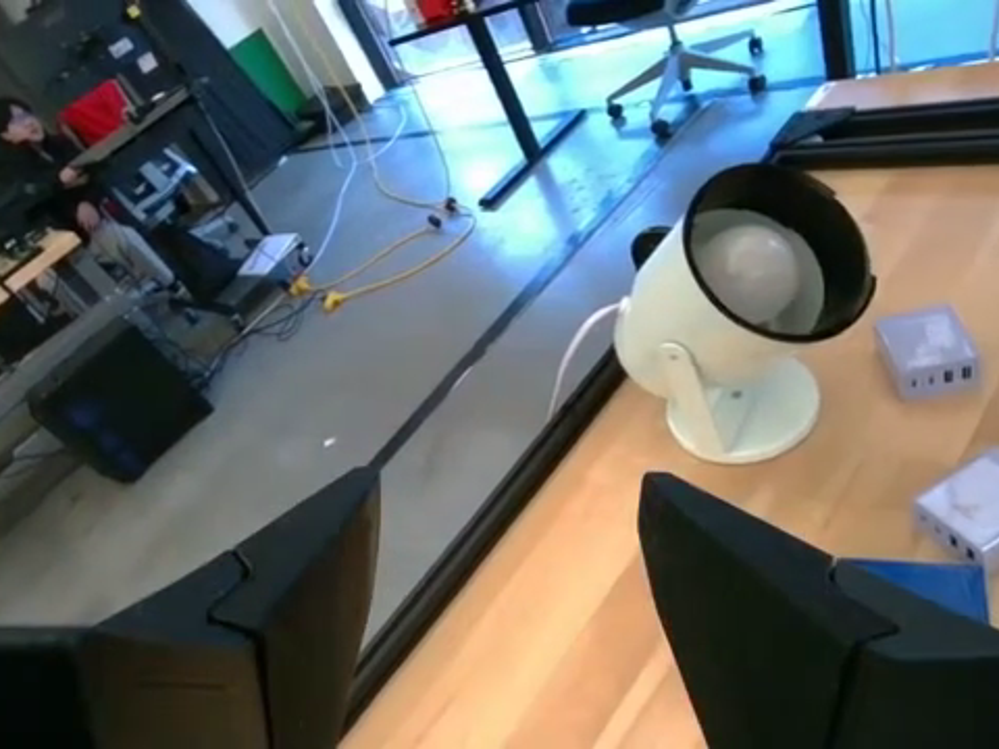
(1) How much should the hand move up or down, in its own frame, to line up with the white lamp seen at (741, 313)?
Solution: In the gripper's frame, the vertical correction needed to align with the white lamp seen at (741, 313) is 3.9 centimeters down.
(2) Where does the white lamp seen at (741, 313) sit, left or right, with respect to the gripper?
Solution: To line up with the white lamp seen at (741, 313), the gripper must shift right.
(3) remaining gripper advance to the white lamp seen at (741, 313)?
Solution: The along-axis distance from the fingertips to the white lamp seen at (741, 313) works out to 28.0 centimeters.
